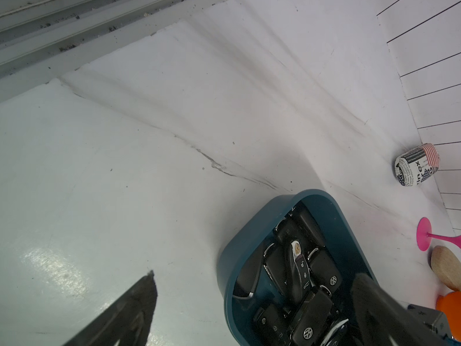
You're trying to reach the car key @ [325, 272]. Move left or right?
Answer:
right
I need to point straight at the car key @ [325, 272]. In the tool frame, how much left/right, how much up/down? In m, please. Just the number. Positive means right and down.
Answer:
(0.101, 0.144)
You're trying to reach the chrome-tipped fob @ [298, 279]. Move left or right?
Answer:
right
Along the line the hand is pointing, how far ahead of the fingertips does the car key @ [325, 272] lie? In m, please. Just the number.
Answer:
0.117
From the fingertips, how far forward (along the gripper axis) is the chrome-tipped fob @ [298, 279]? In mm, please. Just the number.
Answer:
94
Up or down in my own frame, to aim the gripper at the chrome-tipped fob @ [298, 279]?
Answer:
down
